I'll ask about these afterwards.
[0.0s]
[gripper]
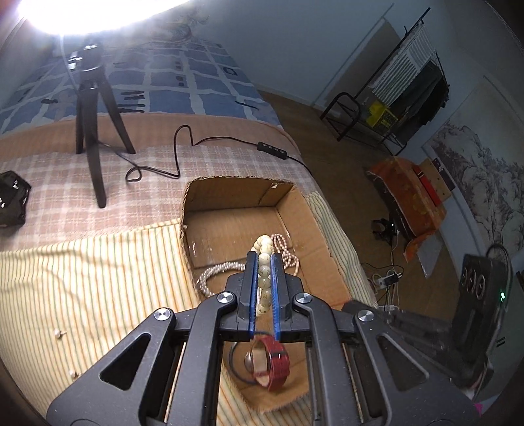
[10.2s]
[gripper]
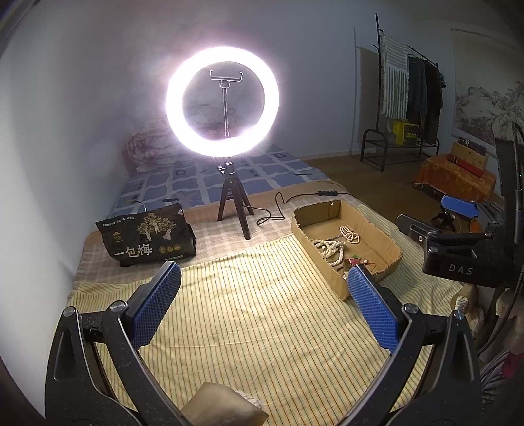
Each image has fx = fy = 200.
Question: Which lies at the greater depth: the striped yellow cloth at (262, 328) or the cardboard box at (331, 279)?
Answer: the cardboard box

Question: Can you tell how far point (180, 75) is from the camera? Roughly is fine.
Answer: about 313 millimetres

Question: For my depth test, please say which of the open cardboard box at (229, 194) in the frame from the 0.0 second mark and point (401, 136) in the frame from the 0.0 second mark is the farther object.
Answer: point (401, 136) in the frame from the 0.0 second mark

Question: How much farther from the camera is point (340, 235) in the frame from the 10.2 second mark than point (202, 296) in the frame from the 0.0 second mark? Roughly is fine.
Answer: 305 millimetres

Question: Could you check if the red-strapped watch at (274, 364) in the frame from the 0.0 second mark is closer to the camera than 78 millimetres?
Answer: no

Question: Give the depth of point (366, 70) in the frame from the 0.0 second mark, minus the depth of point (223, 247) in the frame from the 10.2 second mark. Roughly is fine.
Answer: 1074 millimetres

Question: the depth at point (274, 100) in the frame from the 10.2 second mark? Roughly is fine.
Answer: about 432 millimetres

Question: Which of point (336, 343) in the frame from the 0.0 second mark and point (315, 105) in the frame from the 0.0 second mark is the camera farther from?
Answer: point (315, 105) in the frame from the 0.0 second mark

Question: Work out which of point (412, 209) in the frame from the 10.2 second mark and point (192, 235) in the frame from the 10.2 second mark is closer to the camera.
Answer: point (192, 235) in the frame from the 10.2 second mark

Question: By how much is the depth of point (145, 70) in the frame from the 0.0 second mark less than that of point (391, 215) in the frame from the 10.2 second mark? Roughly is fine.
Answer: 692 millimetres

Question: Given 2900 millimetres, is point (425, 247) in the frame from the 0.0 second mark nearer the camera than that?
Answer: yes

